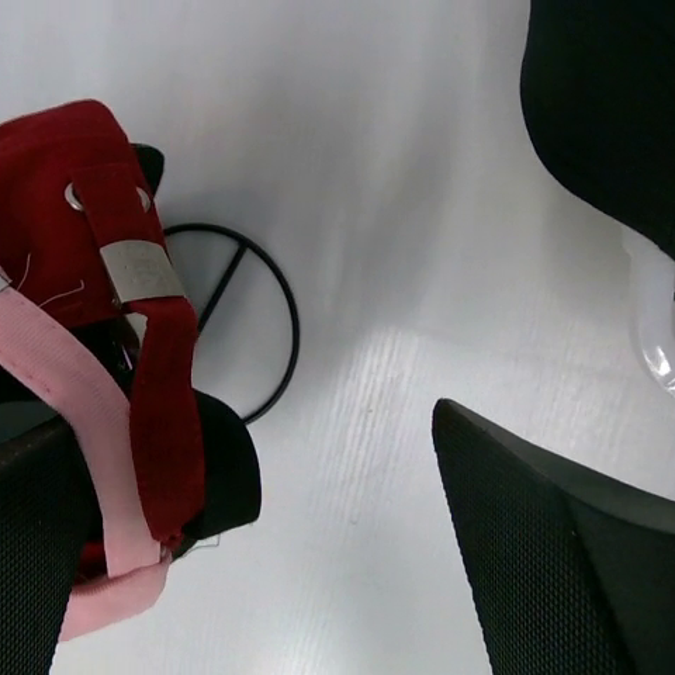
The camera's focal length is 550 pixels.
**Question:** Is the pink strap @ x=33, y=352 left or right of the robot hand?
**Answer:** left

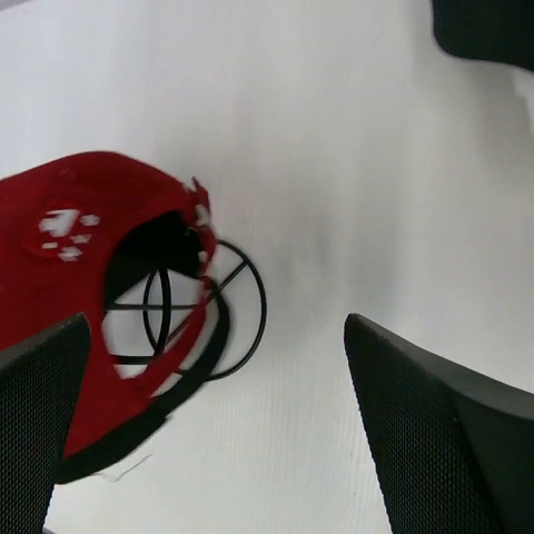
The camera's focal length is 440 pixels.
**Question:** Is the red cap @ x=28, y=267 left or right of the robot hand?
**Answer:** left

